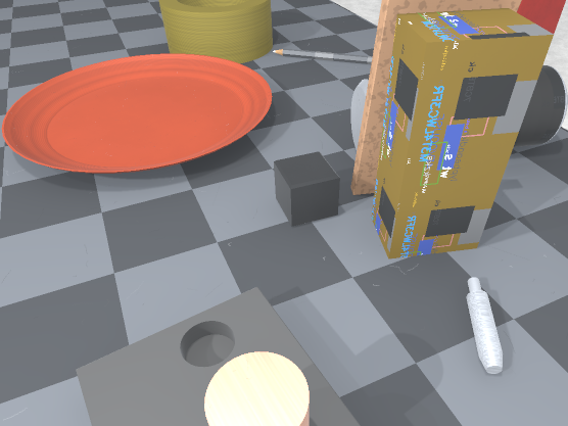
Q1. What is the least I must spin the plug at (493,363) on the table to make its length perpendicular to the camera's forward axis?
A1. Approx. 82°.

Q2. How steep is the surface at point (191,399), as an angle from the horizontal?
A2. Approx. 0°.

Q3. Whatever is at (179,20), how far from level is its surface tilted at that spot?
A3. Approx. 90°.

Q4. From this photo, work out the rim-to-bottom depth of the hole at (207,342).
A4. Approx. 1.0 centimeters.

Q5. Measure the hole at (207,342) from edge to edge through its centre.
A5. Approx. 2.2 centimeters.

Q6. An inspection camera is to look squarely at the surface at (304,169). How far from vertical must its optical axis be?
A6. Approx. 0°.

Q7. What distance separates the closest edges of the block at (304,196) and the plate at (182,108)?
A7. Approx. 5.0 centimeters.

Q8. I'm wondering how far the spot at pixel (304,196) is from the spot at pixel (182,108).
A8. Approx. 17.2 centimeters.

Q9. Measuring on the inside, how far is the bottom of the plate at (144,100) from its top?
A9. Approx. 1.2 centimeters.

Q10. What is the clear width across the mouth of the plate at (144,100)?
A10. Approx. 19.4 centimeters.

